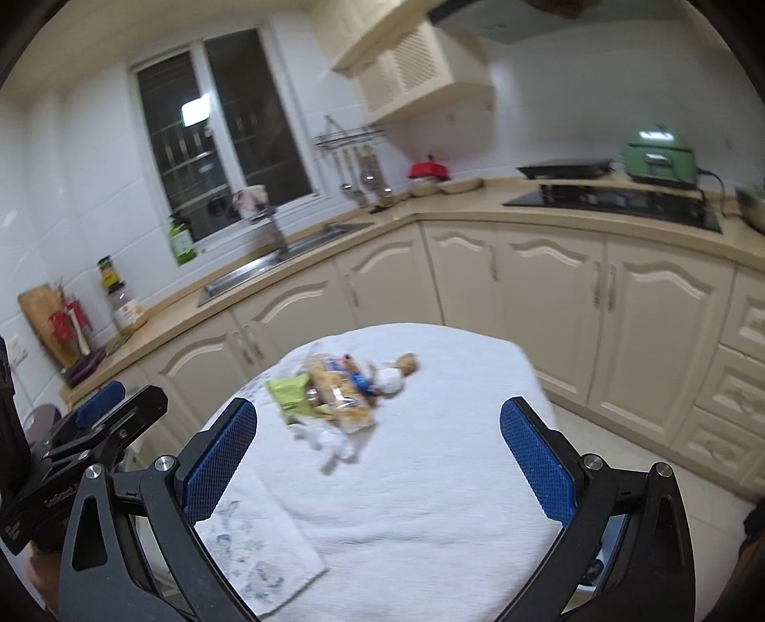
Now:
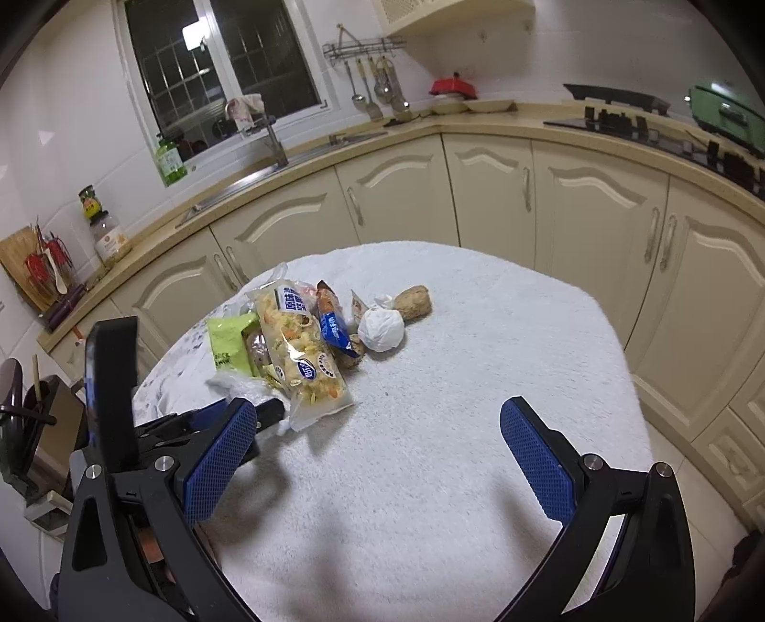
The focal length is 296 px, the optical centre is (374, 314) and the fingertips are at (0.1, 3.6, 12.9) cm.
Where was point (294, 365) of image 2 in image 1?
[342, 402]
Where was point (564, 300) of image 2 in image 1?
[501, 352]
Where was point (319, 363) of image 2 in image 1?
[356, 399]
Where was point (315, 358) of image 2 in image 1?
[354, 396]
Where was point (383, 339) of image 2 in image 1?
[390, 385]
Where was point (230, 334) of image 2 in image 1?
[292, 389]
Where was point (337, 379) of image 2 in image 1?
[367, 407]
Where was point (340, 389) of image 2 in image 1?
[369, 413]
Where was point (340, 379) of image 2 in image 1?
[369, 408]
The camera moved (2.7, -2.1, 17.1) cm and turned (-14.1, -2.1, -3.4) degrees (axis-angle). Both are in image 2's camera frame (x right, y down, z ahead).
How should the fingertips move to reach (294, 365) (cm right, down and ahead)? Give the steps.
Same point in image 1: (342, 402)
Lens distortion: small
Without the rotation = (342, 402) rotated by (14.1, 2.1, 3.4) degrees = (351, 325)
Disparity in x = 351 - 294 = 57 px
Pixels from centre = 351 - 374 = -23 px
Depth = (focal length * move right - pixels from centre * move ahead) / disparity = (296 * 2.7 - (-23) * 17.1) / 57 = (799.2 - (-393.3)) / 57 = 1192.5 / 57 = 20.9 cm
Right of the camera: about -5.9 cm
Down from the camera: about 3.8 cm
Offset = (right, down, depth) - fingertips = (-5.9, 3.8, 20.9) - (0.1, 3.6, 12.9) = (-6.0, 0.2, 8.0) cm
If I closed now, would that point be between the fingertips? no
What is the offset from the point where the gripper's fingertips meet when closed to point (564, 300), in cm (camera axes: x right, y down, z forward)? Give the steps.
Same point in image 1: (501, 352)
Lens distortion: too large to triangulate
Depth by eye: about 22.6 cm
Right of the camera: about 17.1 cm
Down from the camera: about -1.3 cm
Offset = (right, down, depth) - fingertips = (17.1, -1.3, 22.6) - (0.1, 3.6, 12.9) = (17.0, -4.9, 9.7) cm
If I closed now, would that point be between the fingertips? no
